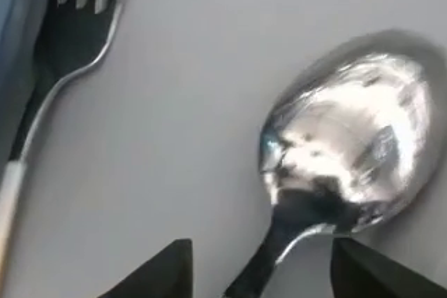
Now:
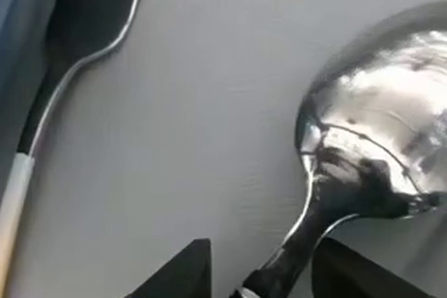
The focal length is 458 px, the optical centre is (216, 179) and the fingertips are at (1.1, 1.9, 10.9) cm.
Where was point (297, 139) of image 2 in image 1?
[259, 158]
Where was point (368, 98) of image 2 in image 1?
[322, 116]
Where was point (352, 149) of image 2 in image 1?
[308, 165]
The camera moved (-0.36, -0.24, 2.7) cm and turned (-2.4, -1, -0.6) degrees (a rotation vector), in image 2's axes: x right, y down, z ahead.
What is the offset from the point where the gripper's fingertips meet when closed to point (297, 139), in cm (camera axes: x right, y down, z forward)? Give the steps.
In image 1: (259, 158)
Lens distortion: small
With the camera's turn undone = (259, 158) rotated by (2.4, 1, 0.6) degrees = (268, 139)
Parallax in x = 268 − 297 = -29 px
Pixels from centre = 268 − 216 = 52 px
Depth = (focal length × move right − pixels from centre × move ahead) / parallax = (458 × (-0.36) − 52 × 2.7) / (-29) = (-164.88 − 140.4) / (-29) = -305.28 / (-29) = 10.5 cm
Right of the camera = (x − centre x) × depth / focal length = (297 − 216) × 10.5 / 458 = 1.9 cm
Down from the camera = (y − centre y) × depth / focal length = (139 − 179) × 10.5 / 458 = -0.9 cm
From the fingertips = (right, down, depth) − fingertips = (1.9, -0.9, 10.5) − (1.1, 1.9, 10.9) = (0.8, -2.8, -0.4) cm
Would closing now pinch that exact spot? no
